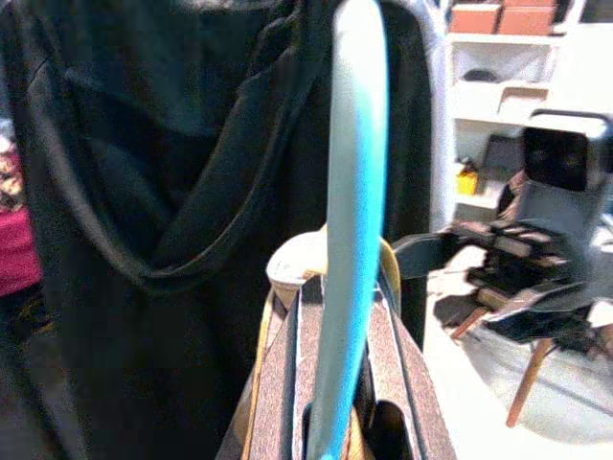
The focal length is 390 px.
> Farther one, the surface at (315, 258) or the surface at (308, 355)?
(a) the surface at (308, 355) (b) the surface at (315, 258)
b
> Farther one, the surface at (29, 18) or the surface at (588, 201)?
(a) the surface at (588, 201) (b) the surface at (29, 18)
b
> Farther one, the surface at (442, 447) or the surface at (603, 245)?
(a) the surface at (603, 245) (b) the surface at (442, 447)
a
